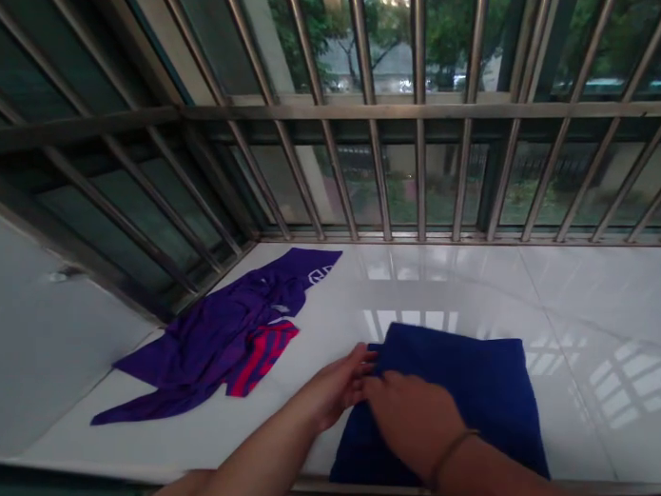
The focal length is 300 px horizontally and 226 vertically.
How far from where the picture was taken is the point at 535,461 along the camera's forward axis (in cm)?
28.6

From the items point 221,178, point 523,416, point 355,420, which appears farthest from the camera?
point 221,178

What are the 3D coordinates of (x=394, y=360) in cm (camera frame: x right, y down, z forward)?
(9.8, 23.8, 44.2)

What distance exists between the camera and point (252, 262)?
3.001 ft

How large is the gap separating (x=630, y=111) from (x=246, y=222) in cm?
98.5

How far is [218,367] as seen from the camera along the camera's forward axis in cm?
57.3

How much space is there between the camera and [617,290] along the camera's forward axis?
0.743 metres

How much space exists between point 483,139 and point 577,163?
0.263 metres

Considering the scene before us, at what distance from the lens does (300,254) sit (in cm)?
90.1

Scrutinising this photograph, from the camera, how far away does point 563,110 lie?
514 millimetres

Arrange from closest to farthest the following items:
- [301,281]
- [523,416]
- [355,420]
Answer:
[523,416], [355,420], [301,281]

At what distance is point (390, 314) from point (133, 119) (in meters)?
1.016

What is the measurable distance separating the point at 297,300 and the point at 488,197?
0.616m

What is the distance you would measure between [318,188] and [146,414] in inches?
87.48

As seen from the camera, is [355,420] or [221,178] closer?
[355,420]

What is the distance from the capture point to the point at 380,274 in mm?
1007

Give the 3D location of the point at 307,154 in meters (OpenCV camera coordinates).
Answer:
(-0.122, -0.823, 2.248)

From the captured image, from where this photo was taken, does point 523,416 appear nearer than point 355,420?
Yes

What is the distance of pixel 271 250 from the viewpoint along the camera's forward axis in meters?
0.964

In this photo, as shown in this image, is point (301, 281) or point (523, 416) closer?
point (523, 416)

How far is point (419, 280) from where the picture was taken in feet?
3.274

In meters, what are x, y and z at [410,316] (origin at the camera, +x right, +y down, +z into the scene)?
(0.326, 0.382, 1.180)

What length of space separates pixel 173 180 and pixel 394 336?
637 mm
